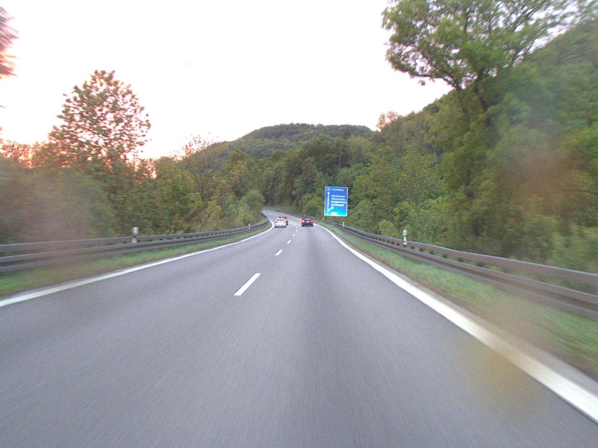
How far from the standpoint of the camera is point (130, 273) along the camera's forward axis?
63.0 ft

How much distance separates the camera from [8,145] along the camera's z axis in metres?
20.6

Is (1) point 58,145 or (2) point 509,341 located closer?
(2) point 509,341

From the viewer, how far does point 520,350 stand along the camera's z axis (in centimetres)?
808

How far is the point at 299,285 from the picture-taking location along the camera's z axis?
16136 millimetres

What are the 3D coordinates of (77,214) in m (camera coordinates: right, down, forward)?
(-8.77, -0.34, 26.81)

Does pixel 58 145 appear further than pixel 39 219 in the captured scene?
Yes

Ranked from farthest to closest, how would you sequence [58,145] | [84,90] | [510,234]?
[84,90], [58,145], [510,234]

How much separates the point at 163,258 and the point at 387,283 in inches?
500

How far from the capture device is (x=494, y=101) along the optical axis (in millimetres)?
34096

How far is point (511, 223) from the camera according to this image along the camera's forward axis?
29.6m

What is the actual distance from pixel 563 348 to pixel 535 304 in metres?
2.00

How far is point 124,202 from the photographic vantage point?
4554 cm

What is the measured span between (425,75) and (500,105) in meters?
8.35

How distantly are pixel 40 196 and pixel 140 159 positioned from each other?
23.3m

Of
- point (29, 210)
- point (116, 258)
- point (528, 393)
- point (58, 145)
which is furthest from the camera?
point (58, 145)

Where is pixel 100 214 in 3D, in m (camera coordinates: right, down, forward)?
(-9.48, -0.45, 32.27)

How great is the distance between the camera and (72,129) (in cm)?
4393

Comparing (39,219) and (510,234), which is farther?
(510,234)

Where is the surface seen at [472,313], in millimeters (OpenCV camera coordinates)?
(3003, 1479, 11381)

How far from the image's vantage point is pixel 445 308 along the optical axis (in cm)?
1201

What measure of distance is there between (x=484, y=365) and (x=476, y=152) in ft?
90.6

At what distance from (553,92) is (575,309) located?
25.7m
